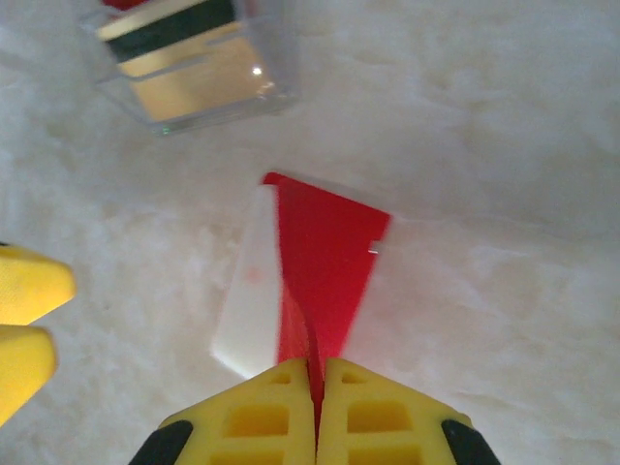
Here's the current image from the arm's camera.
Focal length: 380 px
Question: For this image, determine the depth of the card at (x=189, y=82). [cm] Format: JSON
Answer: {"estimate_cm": 20.6}

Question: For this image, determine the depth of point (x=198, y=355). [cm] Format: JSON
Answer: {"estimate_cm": 23.4}

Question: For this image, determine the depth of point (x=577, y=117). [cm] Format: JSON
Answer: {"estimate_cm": 15.0}

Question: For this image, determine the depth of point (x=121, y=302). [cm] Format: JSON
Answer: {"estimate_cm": 26.3}

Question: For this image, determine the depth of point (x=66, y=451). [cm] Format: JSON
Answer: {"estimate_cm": 28.9}

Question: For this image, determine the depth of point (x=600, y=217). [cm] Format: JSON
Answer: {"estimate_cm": 14.7}

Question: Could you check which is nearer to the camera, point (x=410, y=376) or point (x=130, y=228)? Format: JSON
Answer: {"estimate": "point (x=410, y=376)"}

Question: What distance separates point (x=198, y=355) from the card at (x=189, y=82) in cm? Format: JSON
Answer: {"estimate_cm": 15.9}

